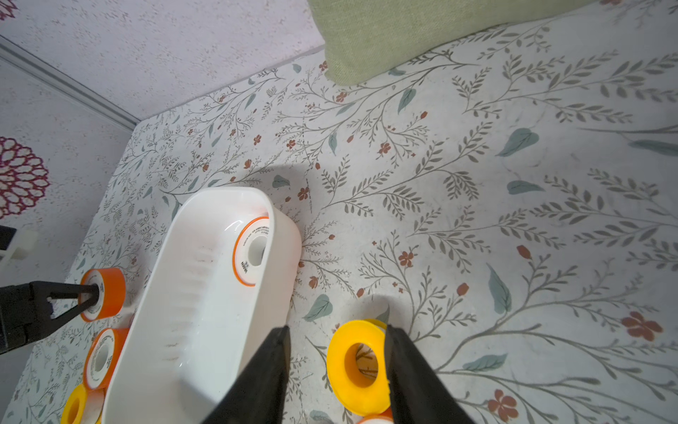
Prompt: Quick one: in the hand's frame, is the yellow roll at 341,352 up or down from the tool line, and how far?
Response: It's 0.09 meters down.

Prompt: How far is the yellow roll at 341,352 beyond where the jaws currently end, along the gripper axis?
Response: It's 0.06 meters.

